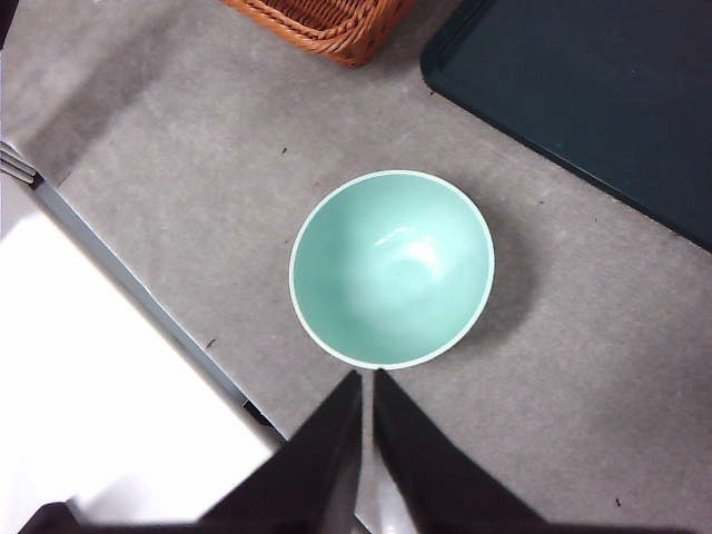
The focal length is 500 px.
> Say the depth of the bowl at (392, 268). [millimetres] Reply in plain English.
From the viewpoint of this photo, the bowl at (392, 268) is 344 millimetres away.
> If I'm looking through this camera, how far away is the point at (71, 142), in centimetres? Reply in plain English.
The camera sees the point at (71, 142) at a depth of 46.0 centimetres.
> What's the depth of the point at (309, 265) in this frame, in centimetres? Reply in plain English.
From the lens, the point at (309, 265) is about 32.6 centimetres away.
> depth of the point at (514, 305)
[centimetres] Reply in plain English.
The distance between the lens and the point at (514, 305) is 31.7 centimetres.
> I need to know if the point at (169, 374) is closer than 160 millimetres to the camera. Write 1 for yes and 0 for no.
0
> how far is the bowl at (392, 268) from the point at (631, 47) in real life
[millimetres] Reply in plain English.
The real-world distance between the point at (631, 47) and the bowl at (392, 268) is approximately 222 millimetres.
